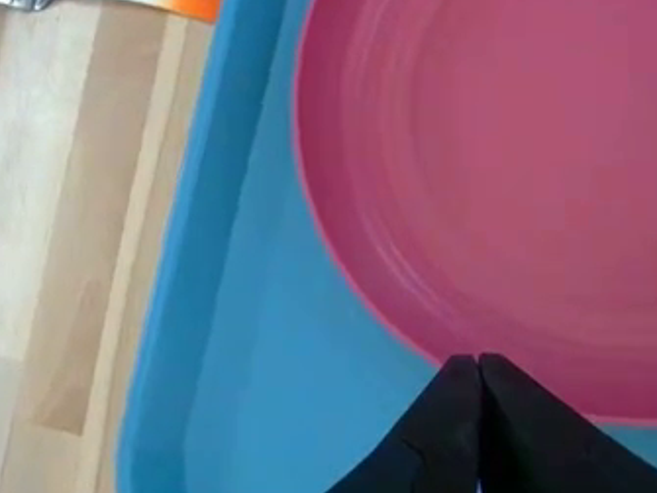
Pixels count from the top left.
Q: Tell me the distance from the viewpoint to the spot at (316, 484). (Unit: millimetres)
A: Approximately 270 millimetres.
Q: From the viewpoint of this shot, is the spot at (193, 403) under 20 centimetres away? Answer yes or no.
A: No.
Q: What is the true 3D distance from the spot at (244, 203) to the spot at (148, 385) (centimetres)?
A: Approximately 9.5 centimetres.
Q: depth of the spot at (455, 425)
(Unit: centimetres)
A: Approximately 7.5 centimetres.
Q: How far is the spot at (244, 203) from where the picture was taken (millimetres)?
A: Approximately 315 millimetres.
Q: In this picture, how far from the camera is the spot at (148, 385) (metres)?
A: Approximately 0.297 metres.
